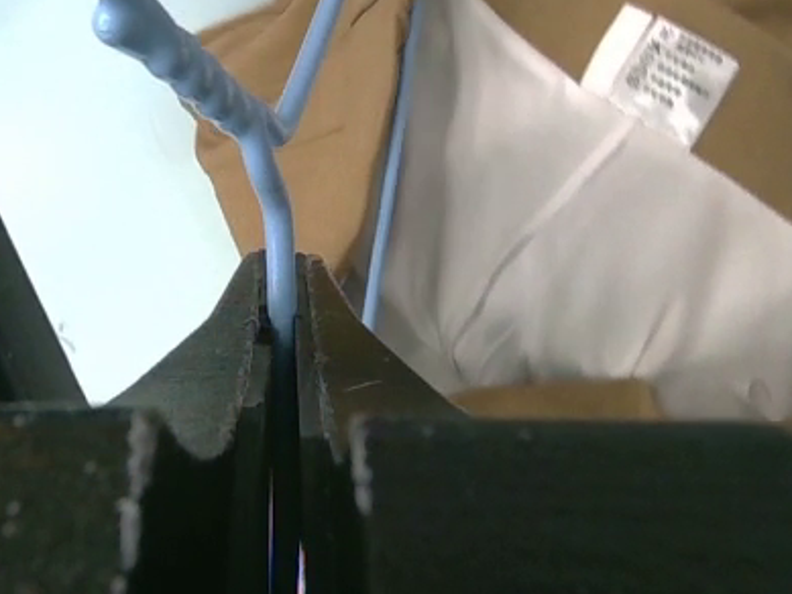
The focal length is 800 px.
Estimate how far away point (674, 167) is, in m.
0.243
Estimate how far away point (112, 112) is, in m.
0.400
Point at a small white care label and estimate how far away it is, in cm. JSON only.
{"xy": [652, 66], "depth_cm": 25.3}
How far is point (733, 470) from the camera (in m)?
0.032
